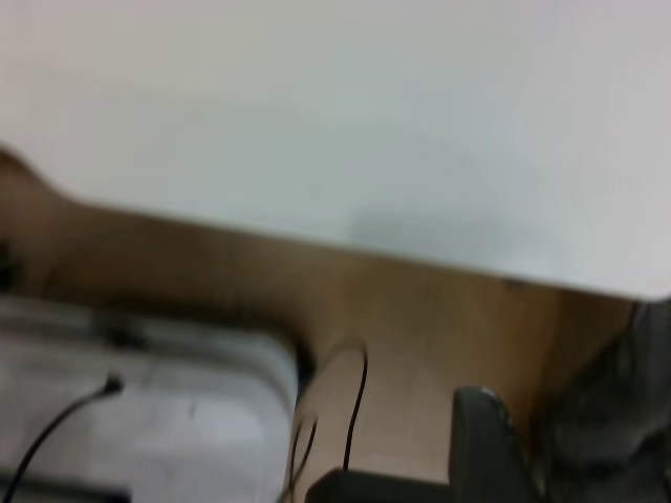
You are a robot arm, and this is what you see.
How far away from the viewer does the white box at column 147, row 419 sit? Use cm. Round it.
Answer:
64
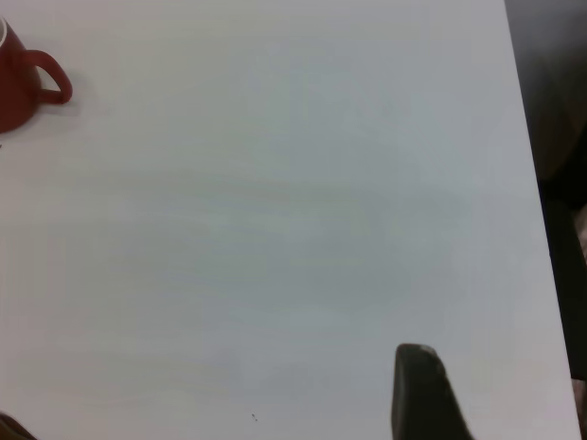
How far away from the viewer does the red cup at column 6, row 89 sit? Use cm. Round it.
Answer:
52
